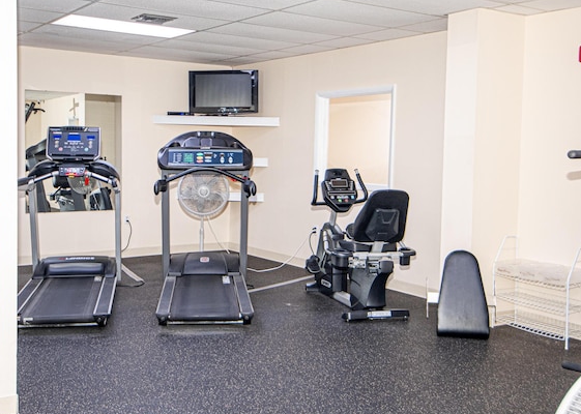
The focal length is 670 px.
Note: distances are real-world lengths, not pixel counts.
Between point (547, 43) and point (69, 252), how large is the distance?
591 centimetres

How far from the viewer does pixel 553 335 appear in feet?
17.4

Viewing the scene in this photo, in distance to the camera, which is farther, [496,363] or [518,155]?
[518,155]

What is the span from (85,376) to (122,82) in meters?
5.12

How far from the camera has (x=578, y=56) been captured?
526cm

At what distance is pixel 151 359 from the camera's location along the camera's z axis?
4.59 meters

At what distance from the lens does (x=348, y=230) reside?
6.03 m

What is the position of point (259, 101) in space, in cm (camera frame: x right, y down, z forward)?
(-42, -141, 895)

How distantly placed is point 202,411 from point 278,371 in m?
0.82

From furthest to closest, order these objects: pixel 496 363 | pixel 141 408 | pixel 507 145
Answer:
1. pixel 507 145
2. pixel 496 363
3. pixel 141 408

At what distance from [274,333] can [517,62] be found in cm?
306

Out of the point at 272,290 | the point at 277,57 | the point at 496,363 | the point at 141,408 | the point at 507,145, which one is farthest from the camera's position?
the point at 277,57

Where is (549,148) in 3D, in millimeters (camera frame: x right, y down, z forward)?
(2155, -487, 5540)

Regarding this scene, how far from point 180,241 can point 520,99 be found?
16.7 ft

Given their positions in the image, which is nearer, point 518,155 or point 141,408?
point 141,408

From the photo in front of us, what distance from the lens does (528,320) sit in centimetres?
566

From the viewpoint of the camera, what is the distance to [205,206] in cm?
653

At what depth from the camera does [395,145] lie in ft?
22.6

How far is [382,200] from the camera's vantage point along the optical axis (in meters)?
5.54

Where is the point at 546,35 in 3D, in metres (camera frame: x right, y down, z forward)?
(2.11, -1.42, 5.50)

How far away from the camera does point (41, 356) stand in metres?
4.58

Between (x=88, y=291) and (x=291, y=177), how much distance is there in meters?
3.32

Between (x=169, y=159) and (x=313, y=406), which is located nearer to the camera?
(x=313, y=406)
